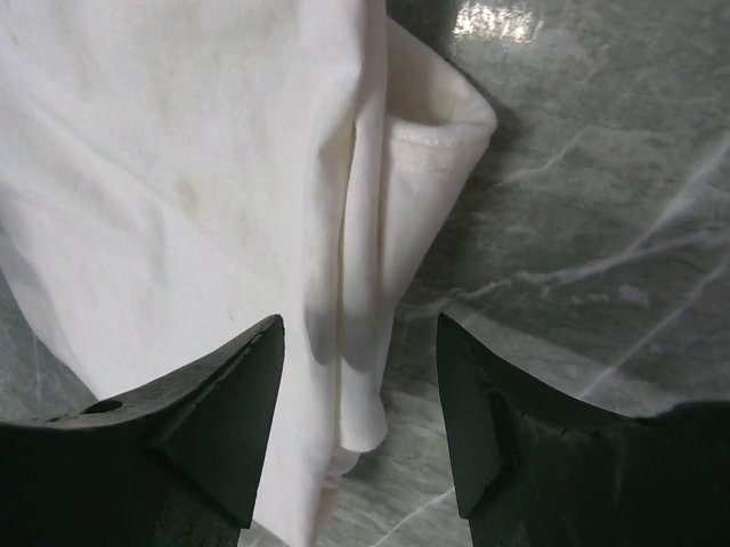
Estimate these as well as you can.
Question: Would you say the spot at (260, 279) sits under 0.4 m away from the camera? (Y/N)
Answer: Y

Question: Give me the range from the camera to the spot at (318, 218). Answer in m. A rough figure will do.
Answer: approx. 0.13 m

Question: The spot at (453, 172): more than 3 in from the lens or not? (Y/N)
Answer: Y

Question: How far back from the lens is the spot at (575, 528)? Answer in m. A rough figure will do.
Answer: approx. 0.05 m

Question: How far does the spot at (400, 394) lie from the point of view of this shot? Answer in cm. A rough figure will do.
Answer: approx. 19 cm

